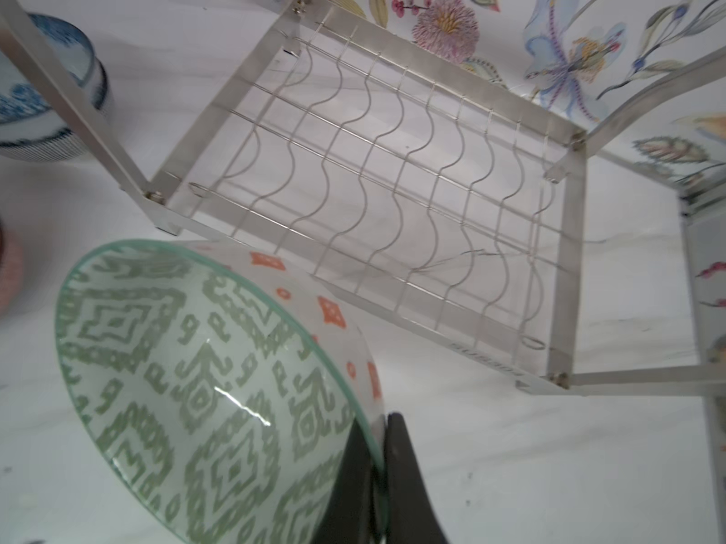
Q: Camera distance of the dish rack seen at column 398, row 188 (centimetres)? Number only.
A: 33.9
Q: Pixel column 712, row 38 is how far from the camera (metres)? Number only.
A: 0.326
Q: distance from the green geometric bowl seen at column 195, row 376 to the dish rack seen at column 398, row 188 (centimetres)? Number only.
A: 26.8
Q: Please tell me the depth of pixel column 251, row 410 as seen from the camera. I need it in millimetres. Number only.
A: 134
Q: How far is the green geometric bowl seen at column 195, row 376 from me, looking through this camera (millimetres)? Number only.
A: 132
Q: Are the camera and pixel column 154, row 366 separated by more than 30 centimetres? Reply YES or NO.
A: NO
